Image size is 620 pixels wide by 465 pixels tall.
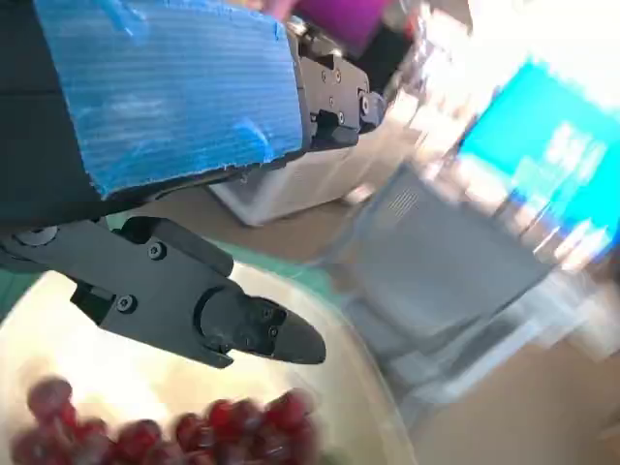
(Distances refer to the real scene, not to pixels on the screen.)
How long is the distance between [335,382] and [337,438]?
41 millimetres

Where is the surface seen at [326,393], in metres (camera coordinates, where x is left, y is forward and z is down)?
(-0.014, 0.299, 0.126)

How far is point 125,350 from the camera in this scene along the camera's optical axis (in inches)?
9.70

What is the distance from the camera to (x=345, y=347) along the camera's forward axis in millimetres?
314

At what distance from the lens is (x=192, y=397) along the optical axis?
0.256m

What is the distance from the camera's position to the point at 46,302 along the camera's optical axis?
18.3 centimetres

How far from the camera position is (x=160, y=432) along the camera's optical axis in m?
0.182

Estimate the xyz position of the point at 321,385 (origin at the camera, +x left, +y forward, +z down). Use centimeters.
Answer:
(-1.0, 30.3, 12.0)

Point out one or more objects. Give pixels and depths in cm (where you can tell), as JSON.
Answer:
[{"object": "pale plate", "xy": [368, 408], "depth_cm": 28.5}, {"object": "grapes", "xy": [195, 421]}]

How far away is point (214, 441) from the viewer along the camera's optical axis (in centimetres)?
19.6

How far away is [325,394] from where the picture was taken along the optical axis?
0.983ft

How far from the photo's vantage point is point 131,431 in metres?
0.176
